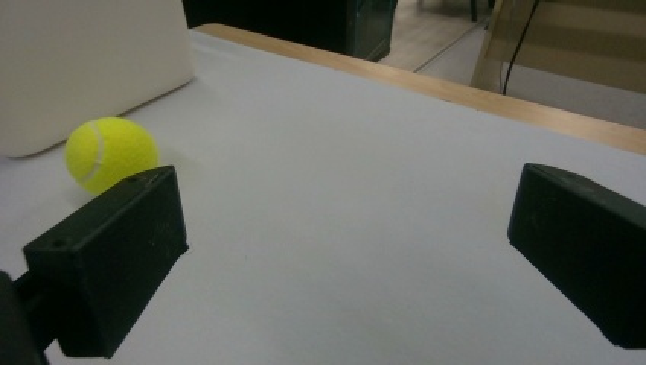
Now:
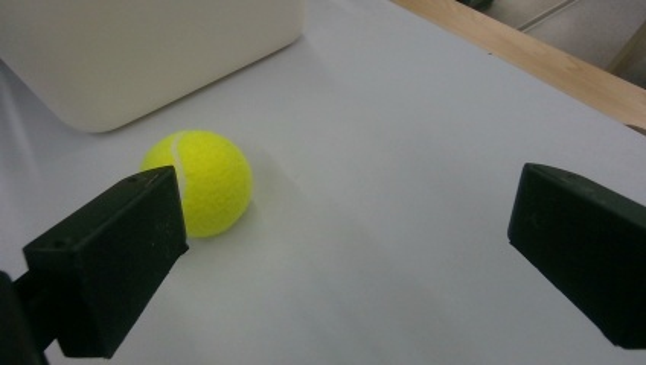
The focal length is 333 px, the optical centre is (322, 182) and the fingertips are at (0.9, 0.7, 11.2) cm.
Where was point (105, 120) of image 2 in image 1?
[29, 145]
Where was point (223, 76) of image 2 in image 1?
[131, 108]
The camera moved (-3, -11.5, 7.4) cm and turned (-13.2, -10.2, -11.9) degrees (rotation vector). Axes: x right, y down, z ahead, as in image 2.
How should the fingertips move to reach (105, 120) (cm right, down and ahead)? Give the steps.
Same point in image 1: (29, 145)
Lens distortion: small
Corrected for the turn = (29, 145) rotated by (13.2, 10.2, 11.9) degrees = (125, 22)
Shift in y = 22 - 120 = -98 px
Pixels from centre = 22 - 182 = -160 px
Depth = (focal length * move down - pixels from centre * move ahead) / shift = (333 * (-11.5) - (-160) * 7.4) / (-98) = (-3829.5 - (-1184)) / (-98) = -2645.5 / (-98) = 27.0 cm
Right of the camera: about -17.8 cm
Down from the camera: about -5.0 cm
From the fingertips = (right, down, depth) - fingertips = (-17.8, -5.0, 27.0) - (0.9, 0.7, 11.2) = (-18.7, -5.7, 15.8) cm
Between the fingers? no
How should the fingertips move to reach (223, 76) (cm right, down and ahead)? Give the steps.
Same point in image 1: (131, 108)
Lens distortion: small
Corrected for the turn = (131, 108) rotated by (13.2, 10.2, 11.9) degrees = (216, -2)
Shift in y = -2 - 76 = -78 px
Pixels from centre = -2 - 182 = -184 px
Depth = (focal length * move down - pixels from centre * move ahead) / shift = (333 * (-11.5) - (-184) * 7.4) / (-78) = (-3829.5 - (-1361.6)) / (-78) = -2467.9 / (-78) = 31.6 cm
Right of the camera = (x - centre x) * depth / focal length = (223 - 322) * 31.6 / 333 = -9.4 cm
Down from the camera = (y - centre y) * depth / focal length = (76 - 182) * 31.6 / 333 = -10.1 cm
From the fingertips = (right, down, depth) - fingertips = (-9.4, -10.1, 31.6) - (0.9, 0.7, 11.2) = (-10.3, -10.8, 20.4) cm
Between the fingers? no
